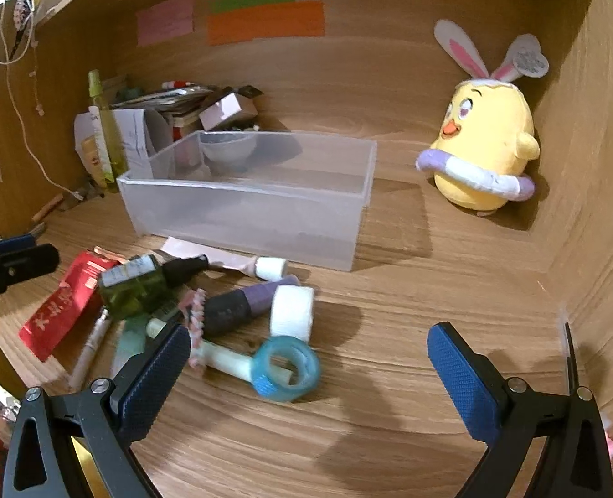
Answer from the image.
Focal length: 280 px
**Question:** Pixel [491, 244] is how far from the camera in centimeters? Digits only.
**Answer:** 27.5

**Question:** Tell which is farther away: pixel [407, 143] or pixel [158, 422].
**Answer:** pixel [407, 143]

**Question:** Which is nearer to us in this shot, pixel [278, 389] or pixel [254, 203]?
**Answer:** pixel [278, 389]

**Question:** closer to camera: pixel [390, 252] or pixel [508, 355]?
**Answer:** pixel [508, 355]

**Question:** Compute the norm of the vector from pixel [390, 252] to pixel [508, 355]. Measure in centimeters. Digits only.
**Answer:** 15.0

